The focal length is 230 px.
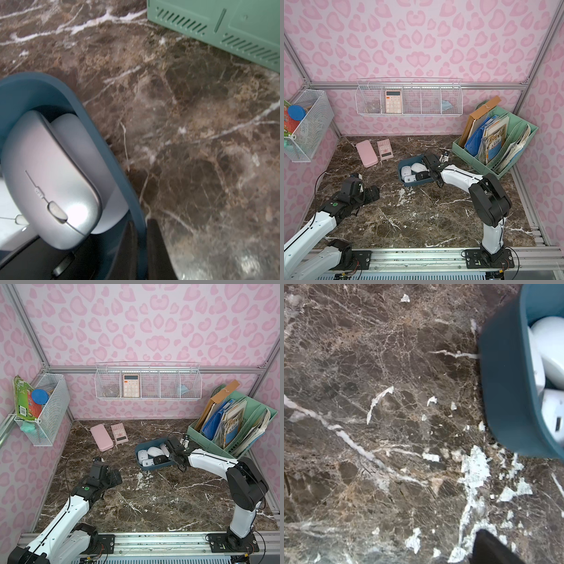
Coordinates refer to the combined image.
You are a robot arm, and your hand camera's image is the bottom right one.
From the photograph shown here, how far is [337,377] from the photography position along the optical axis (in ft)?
0.61

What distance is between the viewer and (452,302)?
0.26 m

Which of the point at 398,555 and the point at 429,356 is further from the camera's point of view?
the point at 429,356

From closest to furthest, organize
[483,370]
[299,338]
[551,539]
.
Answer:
[299,338] → [483,370] → [551,539]

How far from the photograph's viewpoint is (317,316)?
0.594 ft

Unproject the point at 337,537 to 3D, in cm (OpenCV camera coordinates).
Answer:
(-6.8, 8.3, 17.0)

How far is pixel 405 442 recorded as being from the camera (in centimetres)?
21.2

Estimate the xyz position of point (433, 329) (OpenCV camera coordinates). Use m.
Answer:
(0.008, -0.093, 0.244)

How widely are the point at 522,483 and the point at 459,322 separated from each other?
0.17 meters

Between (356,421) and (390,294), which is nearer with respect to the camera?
(356,421)

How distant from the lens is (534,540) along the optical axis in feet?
0.90

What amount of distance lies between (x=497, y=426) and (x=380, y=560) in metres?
0.16

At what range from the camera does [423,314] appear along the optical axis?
241 millimetres

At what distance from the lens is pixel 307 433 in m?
0.17

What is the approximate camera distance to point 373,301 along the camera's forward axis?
213mm

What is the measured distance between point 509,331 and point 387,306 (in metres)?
0.11

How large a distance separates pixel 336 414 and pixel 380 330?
0.09m
